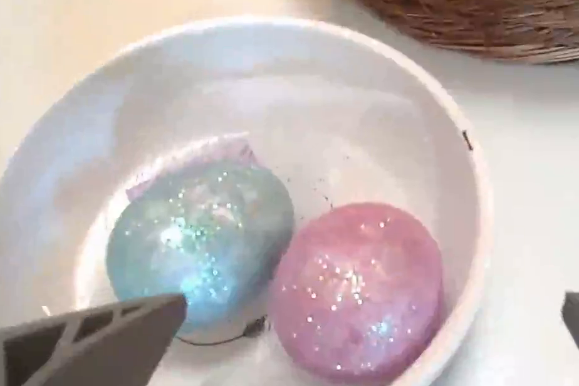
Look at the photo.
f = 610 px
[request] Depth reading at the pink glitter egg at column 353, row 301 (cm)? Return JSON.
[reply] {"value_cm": 13.4}
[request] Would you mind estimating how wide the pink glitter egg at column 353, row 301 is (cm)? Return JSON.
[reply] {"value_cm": 4.0}
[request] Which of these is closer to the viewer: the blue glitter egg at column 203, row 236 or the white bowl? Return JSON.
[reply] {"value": "blue glitter egg"}
